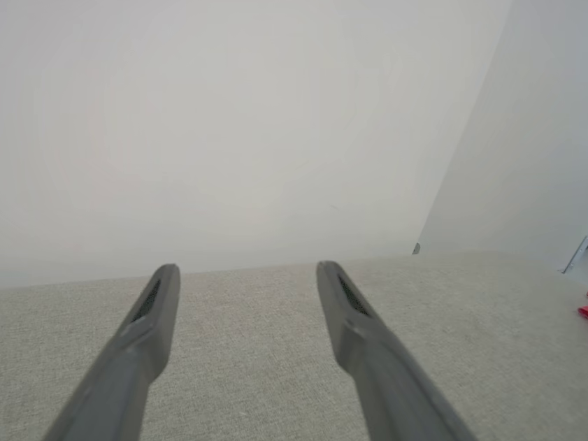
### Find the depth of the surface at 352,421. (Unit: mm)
Roughly 226 millimeters from the viewpoint.

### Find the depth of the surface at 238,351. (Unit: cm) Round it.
Depth: 26 centimeters.

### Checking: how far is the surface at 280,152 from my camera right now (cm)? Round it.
Roughly 52 centimeters.

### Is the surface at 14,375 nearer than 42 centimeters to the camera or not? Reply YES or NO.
YES

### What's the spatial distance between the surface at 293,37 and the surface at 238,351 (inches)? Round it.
Close to 15 inches.

